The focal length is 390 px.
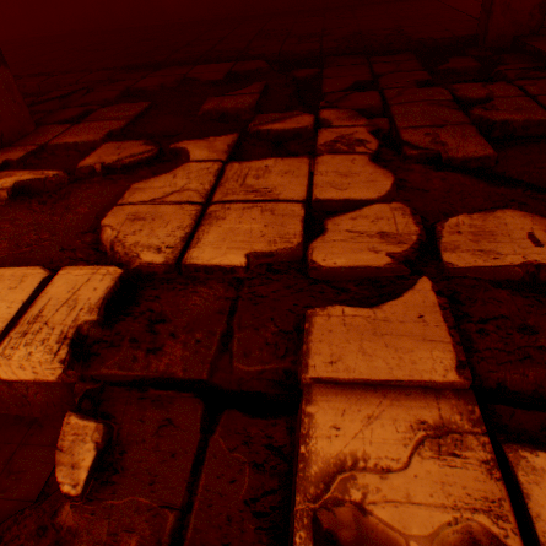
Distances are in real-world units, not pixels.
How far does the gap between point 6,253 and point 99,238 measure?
51 cm

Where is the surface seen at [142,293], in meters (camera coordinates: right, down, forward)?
(-0.58, 0.09, 1.76)

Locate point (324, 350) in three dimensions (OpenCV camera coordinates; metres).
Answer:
(0.17, 0.26, 1.33)

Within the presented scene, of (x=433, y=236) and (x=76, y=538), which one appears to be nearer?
(x=433, y=236)

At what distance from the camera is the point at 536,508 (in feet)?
3.11

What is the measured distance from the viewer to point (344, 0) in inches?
338

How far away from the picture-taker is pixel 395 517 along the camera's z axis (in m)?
0.97

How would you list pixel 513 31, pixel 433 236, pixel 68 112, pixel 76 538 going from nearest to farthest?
1. pixel 433 236
2. pixel 76 538
3. pixel 68 112
4. pixel 513 31

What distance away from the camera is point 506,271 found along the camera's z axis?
5.18ft

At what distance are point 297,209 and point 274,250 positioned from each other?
1.16 feet

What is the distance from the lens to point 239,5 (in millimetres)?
8863

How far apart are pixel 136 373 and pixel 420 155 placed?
206 cm

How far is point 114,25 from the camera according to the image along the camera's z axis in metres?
9.41

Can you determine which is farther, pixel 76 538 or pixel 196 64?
pixel 196 64

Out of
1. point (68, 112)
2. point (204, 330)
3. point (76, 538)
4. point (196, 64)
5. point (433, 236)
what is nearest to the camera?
point (204, 330)

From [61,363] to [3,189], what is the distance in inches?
70.7

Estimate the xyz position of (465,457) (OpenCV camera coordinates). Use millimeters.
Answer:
(514, 491, 1056)

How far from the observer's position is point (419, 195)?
2.17 metres

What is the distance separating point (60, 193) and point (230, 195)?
51.5 inches

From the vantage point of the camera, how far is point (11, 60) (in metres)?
7.04

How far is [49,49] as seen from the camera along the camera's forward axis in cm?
775

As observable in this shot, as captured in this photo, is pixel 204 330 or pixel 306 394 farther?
pixel 204 330

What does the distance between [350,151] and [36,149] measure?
2532mm
